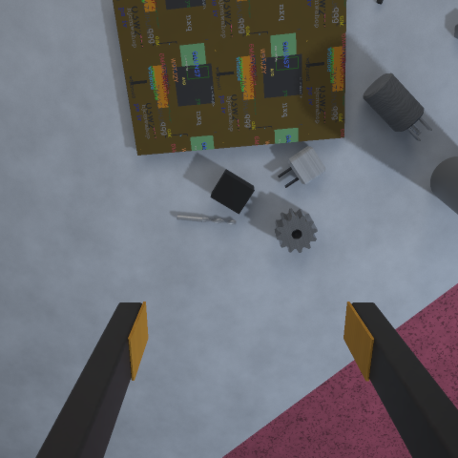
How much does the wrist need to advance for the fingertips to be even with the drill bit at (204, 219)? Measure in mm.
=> 274 millimetres
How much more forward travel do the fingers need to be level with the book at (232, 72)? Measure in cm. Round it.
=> 26 centimetres
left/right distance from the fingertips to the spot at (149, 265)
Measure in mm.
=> 92 millimetres to the left
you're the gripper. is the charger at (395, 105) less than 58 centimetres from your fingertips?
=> yes
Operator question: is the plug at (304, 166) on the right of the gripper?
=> yes
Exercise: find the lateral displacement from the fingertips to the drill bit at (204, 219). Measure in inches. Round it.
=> 1 inch to the left
